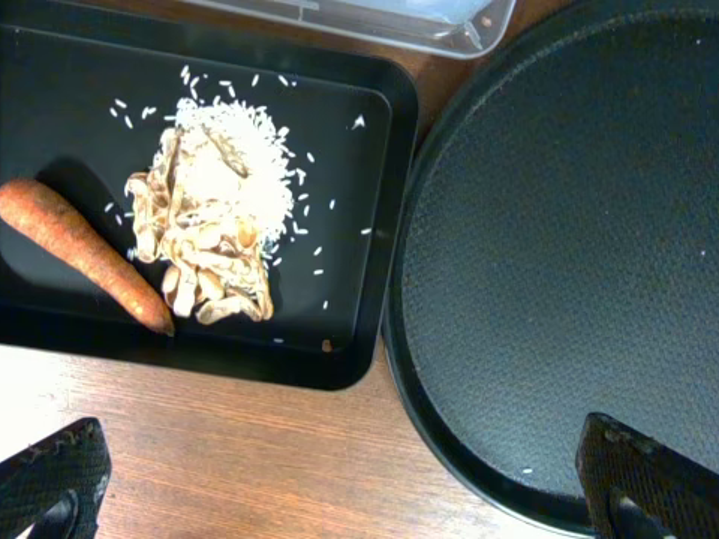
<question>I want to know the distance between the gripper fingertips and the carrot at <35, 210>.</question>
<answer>25.3 centimetres</answer>
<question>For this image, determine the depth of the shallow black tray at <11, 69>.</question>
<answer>28.0 centimetres</answer>
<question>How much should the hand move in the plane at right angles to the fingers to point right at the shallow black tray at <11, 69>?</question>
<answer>19.5 centimetres to the left and 5.4 centimetres up</answer>
